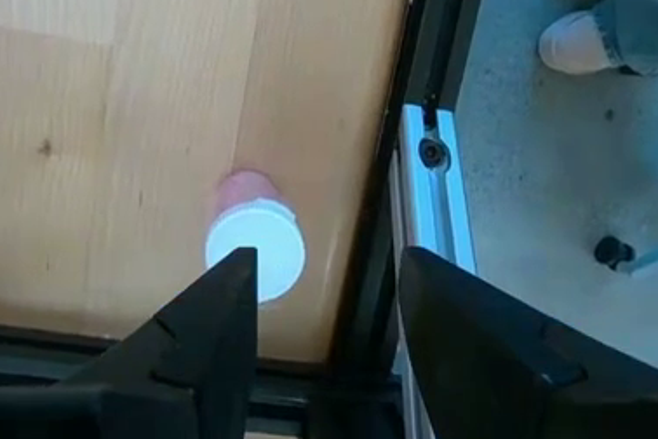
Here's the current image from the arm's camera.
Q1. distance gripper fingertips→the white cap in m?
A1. 0.043

